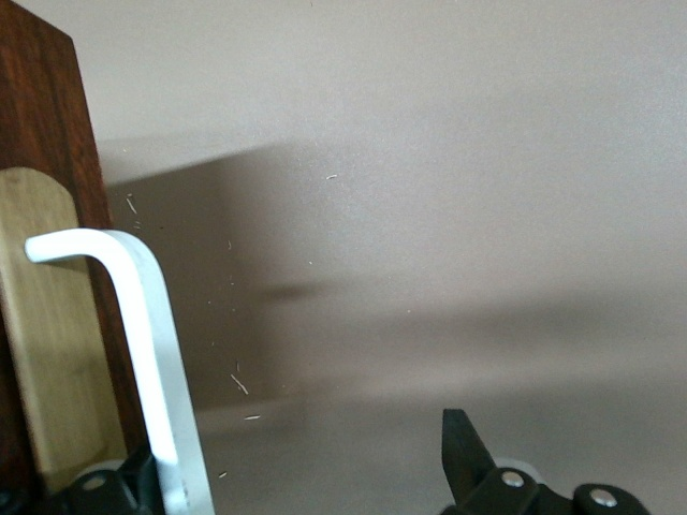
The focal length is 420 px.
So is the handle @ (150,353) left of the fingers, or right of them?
Left

